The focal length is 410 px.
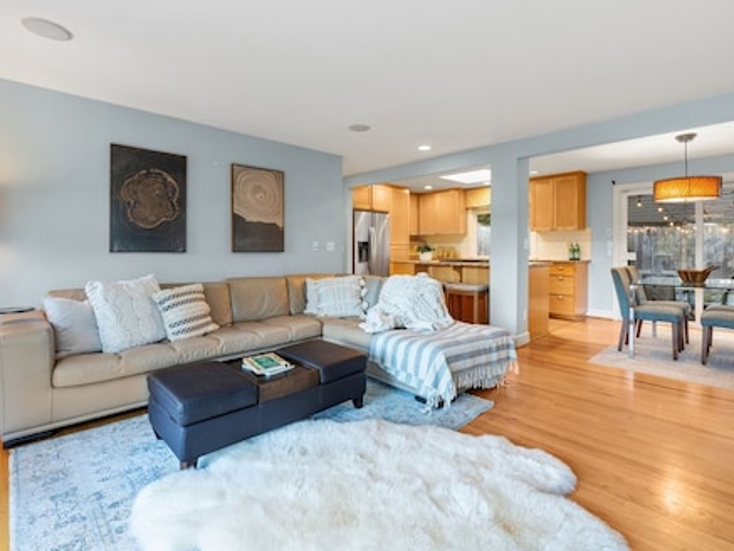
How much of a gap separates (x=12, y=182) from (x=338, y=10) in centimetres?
275

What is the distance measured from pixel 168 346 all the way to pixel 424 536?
2.11m

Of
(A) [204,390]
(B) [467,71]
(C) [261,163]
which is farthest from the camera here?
(C) [261,163]

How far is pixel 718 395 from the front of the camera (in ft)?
10.6

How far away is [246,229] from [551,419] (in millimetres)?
3290

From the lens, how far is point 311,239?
504 cm

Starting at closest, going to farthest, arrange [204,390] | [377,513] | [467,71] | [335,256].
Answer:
[377,513] < [204,390] < [467,71] < [335,256]

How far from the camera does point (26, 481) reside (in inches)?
77.2

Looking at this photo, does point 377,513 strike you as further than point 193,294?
No

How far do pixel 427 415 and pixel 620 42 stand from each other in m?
2.60

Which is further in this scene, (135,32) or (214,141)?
(214,141)

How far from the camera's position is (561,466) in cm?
213

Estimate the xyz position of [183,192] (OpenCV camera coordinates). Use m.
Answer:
(-1.77, -0.80, 3.86)

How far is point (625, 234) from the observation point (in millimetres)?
6375

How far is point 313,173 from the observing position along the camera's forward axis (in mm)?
4980

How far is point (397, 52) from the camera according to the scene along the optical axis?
8.36 ft

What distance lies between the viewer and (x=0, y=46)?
2404 mm

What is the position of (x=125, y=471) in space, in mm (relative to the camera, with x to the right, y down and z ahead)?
(-1223, 980, 2064)

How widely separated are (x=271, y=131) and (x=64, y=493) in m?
3.46

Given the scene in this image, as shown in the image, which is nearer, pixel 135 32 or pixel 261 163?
pixel 135 32

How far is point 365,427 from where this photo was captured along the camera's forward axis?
8.17ft

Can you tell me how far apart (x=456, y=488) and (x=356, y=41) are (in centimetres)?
243

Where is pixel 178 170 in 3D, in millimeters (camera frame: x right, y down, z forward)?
(-1793, -1001, 3800)
